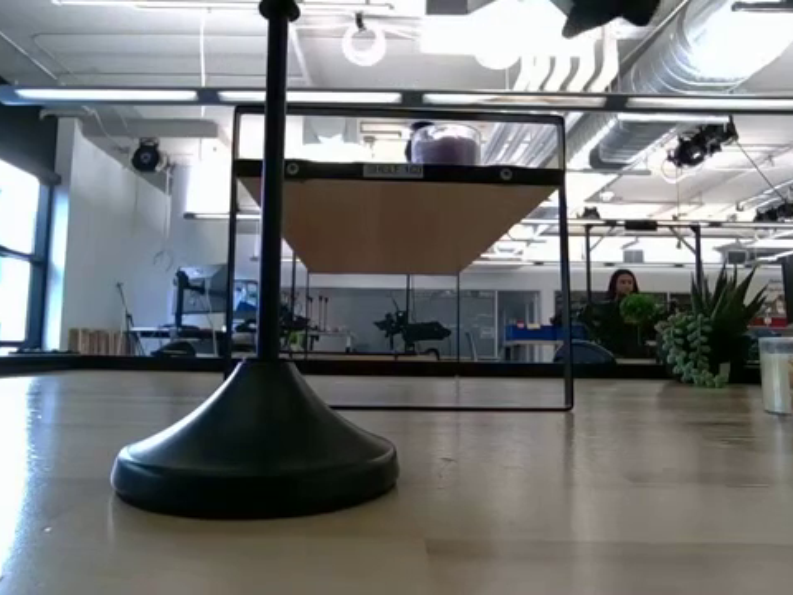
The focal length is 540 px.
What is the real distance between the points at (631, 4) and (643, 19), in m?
0.052
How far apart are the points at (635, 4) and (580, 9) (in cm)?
4.3
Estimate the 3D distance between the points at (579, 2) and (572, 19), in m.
0.014
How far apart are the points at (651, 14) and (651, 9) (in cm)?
0.5
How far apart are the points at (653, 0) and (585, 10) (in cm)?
6.0
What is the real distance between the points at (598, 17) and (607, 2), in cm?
1.3
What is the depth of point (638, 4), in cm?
38.9
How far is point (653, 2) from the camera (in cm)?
39.7
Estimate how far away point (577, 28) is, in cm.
37.8
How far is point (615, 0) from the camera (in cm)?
37.8
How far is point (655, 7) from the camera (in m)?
0.408
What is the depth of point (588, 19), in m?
0.377
